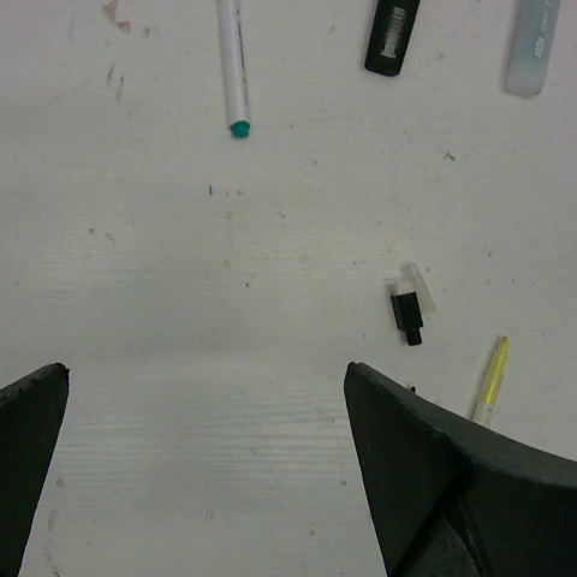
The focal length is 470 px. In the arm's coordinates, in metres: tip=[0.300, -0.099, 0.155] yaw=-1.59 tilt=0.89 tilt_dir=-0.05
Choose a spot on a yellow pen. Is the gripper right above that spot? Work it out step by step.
Yellow pen: at (491, 379)
Where the gripper would land: (209, 343)
Offset right in the image ≈ 0.181 m
Offset up in the image ≈ -0.023 m
Image right, in the arm's axes = (cos(yaw), sin(yaw)) = (cos(-1.59), sin(-1.59)) = (-0.019, -1.000)
Image up, in the arm's axes = (-sin(yaw), cos(yaw)) = (1.000, -0.019)
Move = offset right × image right + offset up × image up = 0.181 × (-0.019, -1.000) + (-0.023) × (1.000, -0.019) = (-0.026, -0.181) m
New position = tip + move = (0.300, -0.099) + (-0.026, -0.181) = (0.274, -0.280) m
Distance to move = √((-0.026)² + (-0.181)²) = 0.183 m
Lined up (within 0.02 m)? 0.183 ≥ 0.02, so no
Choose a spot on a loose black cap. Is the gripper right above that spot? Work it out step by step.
Loose black cap: at (406, 315)
Where the gripper would land: (209, 343)
Offset right in the image ≈ 0.122 m
Offset up in the image ≈ 0.018 m
Image right, in the arm's axes = (cos(yaw), sin(yaw)) = (cos(-1.59), sin(-1.59)) = (-0.019, -1.000)
Image up, in the arm's axes = (-sin(yaw), cos(yaw)) = (1.000, -0.019)
Move = offset right × image right + offset up × image up = 0.122 × (-0.019, -1.000) + 0.018 × (1.000, -0.019) = (0.016, -0.122) m
New position = tip + move = (0.300, -0.099) + (0.016, -0.122) = (0.316, -0.221) m
Distance to move = √(0.016² + (-0.122)²) = 0.123 m
Lined up (within 0.02 m)? 0.123 ≥ 0.02, so no
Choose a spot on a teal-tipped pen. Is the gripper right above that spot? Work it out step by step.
Teal-tipped pen: at (231, 59)
Where the gripper would land: (209, 343)
Offset right in the image ≈ 0.011 m
Offset up in the image ≈ 0.178 m
Image right, in the arm's axes = (cos(yaw), sin(yaw)) = (cos(-1.59), sin(-1.59)) = (-0.019, -1.000)
Image up, in the arm's axes = (-sin(yaw), cos(yaw)) = (1.000, -0.019)
Move = offset right × image right + offset up × image up = 0.011 × (-0.019, -1.000) + 0.178 × (1.000, -0.019) = (0.178, -0.014) m
New position = tip + move = (0.300, -0.099) + (0.178, -0.014) = (0.478, -0.113) m
Distance to move = √(0.178² + (-0.014)²) = 0.179 m
Lined up (within 0.02 m)? 0.179 ≥ 0.02, so no
